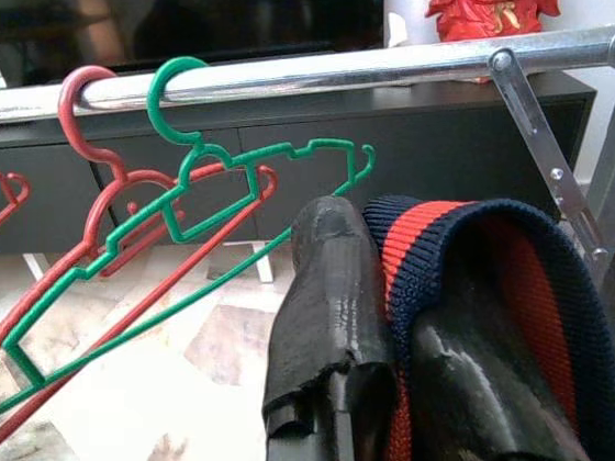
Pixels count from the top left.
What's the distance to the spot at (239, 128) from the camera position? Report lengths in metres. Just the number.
0.969
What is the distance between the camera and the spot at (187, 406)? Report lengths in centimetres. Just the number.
101.3
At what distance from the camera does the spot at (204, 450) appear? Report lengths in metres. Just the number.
0.926
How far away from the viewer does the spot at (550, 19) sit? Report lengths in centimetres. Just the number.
115.1
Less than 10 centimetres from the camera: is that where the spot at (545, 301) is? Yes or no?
Yes
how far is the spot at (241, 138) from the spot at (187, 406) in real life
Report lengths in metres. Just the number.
0.622
